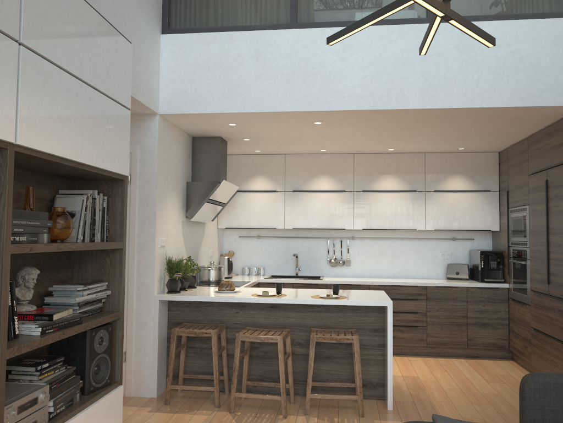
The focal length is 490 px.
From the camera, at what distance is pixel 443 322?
557 cm

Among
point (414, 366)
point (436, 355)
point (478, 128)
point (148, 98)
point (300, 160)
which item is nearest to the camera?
point (148, 98)

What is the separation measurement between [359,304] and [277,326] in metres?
0.76

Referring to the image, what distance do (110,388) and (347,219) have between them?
390 cm

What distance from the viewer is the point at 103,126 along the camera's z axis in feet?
8.28

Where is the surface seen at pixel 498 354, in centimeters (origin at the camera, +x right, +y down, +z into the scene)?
(246, 162, 552)

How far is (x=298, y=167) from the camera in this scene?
6.14m

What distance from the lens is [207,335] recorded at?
12.8ft

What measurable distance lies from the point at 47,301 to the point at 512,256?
15.6 ft

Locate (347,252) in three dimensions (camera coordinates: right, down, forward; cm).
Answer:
(85, 53, 633)

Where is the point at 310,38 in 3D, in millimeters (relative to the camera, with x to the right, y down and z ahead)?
(246, -1444, 4085)

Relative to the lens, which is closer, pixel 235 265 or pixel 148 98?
pixel 148 98

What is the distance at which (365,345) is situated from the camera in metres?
4.11

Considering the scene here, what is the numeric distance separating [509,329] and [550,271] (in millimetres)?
1317

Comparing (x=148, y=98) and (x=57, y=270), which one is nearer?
(x=57, y=270)

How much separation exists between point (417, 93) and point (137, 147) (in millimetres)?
2391

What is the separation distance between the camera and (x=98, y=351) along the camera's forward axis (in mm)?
2598

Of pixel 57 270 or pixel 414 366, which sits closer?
pixel 57 270

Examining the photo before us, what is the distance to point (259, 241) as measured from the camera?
6469 millimetres

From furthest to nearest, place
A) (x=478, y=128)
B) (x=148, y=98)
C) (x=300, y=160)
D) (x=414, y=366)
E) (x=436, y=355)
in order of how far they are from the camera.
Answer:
(x=300, y=160) → (x=436, y=355) → (x=414, y=366) → (x=478, y=128) → (x=148, y=98)

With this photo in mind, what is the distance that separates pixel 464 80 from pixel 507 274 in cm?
265

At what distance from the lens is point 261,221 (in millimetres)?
6161

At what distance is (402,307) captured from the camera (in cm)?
564
